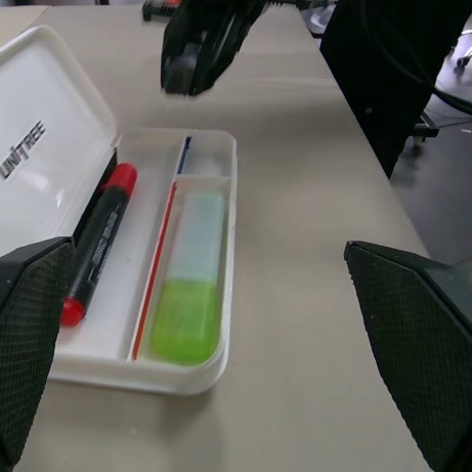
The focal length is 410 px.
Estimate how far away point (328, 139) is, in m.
0.304
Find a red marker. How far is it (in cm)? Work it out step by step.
Pixel: (92, 251)
Edges: (81, 238), (108, 249)
Span in pixels = √((108 − 81)² + (249 − 238)²) = 29 px
Real span ≈ 1.4 cm
Distance = focal length × real span ÷ span in pixels = 410 × 1.4 ÷ 29 = 19.8 cm
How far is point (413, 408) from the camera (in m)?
0.074
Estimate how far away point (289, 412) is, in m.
0.146
